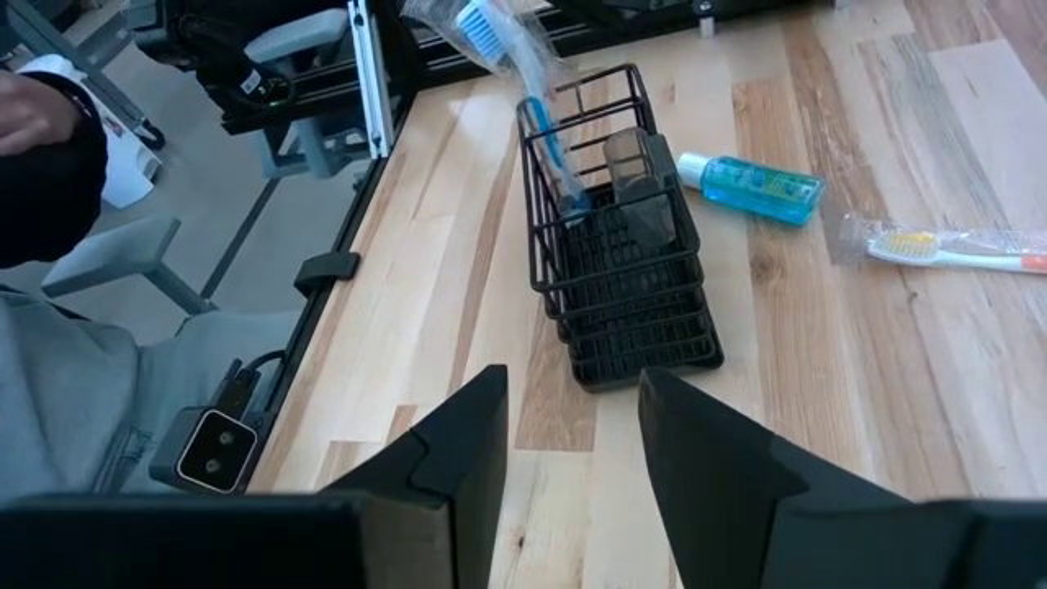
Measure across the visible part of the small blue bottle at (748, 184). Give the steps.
True size ~ 3.0 cm
Edges: (742, 208), (754, 163)
Size in pixels = sqrt((754 - 742)**2 + (208 - 163)**2) = 47 px
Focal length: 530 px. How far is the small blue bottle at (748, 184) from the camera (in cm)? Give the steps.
Depth = focal length * true size / size in pixels = 530 * 3.0 / 47 = 33.8 cm
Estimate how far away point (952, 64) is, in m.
0.360
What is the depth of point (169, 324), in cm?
190.0
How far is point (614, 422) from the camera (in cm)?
29.2
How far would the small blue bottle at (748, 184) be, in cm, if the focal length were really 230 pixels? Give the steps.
Depth = focal length * true size / size in pixels = 230 * 3.0 / 47 = 14.7 cm
